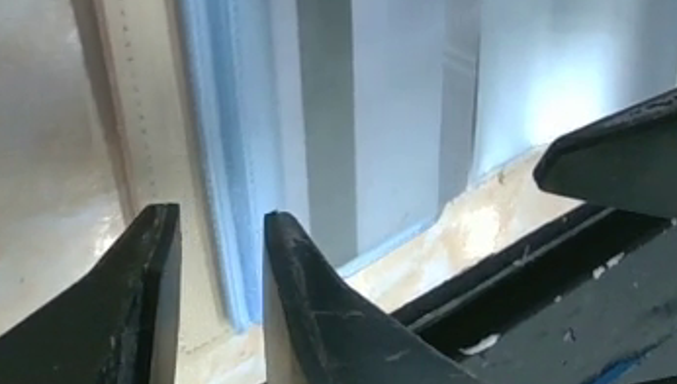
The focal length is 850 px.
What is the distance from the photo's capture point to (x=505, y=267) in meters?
0.28

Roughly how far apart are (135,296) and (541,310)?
0.21m

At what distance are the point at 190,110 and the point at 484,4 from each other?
0.07 m

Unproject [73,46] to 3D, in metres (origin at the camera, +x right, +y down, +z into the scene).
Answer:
(-0.044, -0.024, 0.136)

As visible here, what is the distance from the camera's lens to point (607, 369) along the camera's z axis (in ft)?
1.16

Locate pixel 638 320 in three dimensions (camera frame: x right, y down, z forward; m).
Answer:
(0.115, 0.049, 0.354)

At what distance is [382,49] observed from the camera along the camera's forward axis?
0.559ft

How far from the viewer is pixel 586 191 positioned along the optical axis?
173 millimetres

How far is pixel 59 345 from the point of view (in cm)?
8.4

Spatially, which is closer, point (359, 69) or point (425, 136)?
point (359, 69)

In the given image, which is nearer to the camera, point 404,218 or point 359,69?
point 359,69

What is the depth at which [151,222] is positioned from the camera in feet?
0.44

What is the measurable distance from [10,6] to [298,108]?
59mm

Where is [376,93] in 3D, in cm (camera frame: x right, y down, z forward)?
(0.7, -2.0, 17.5)

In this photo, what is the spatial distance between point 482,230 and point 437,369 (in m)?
0.17

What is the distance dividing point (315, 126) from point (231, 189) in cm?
2.1

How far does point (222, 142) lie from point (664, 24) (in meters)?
0.12

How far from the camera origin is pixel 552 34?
205 millimetres

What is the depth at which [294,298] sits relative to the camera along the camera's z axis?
10.4 centimetres

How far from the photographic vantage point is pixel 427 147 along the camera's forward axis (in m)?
0.20
